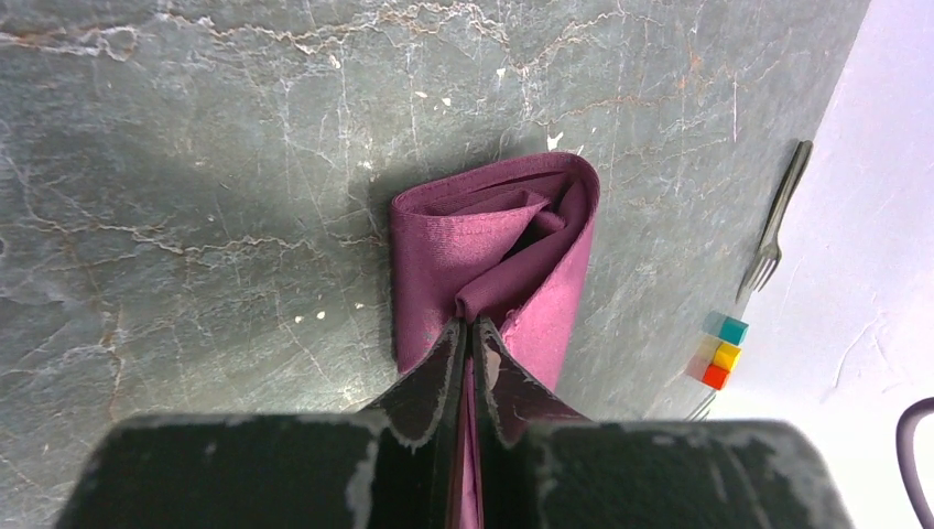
By how much, and which way, is the cloth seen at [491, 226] off to the side of the gripper? (in centimeters) -> right: 0.8 cm
Depth to the cloth, please. (in centimeters) -> 15.1 cm
